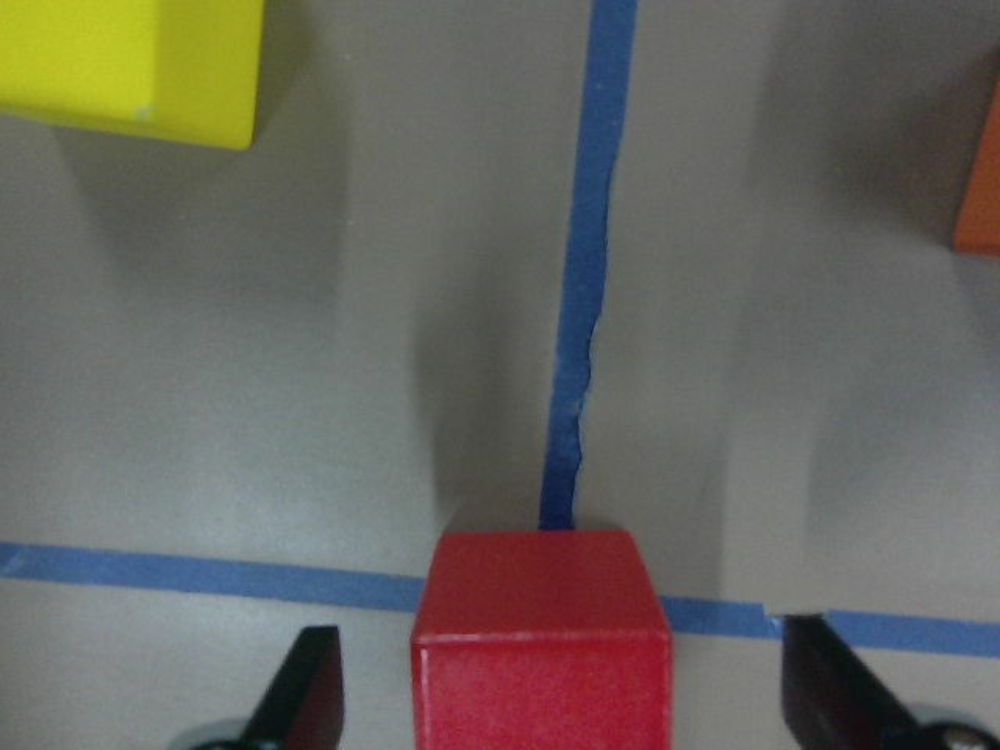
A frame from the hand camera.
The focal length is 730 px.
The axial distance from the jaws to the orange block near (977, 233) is 0.5 cm.
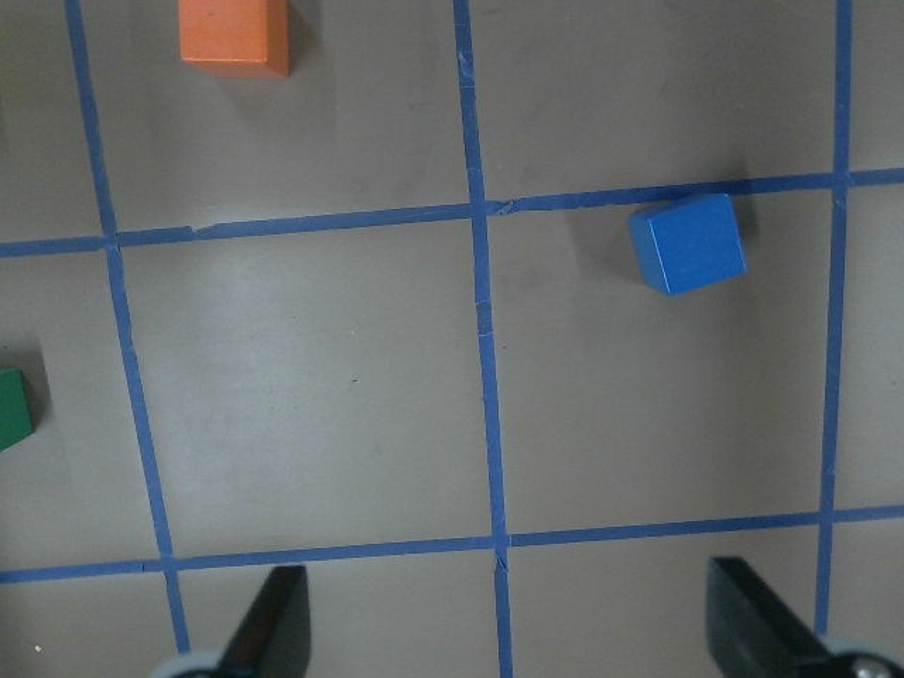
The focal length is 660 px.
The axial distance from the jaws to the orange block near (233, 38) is 22.3 cm.
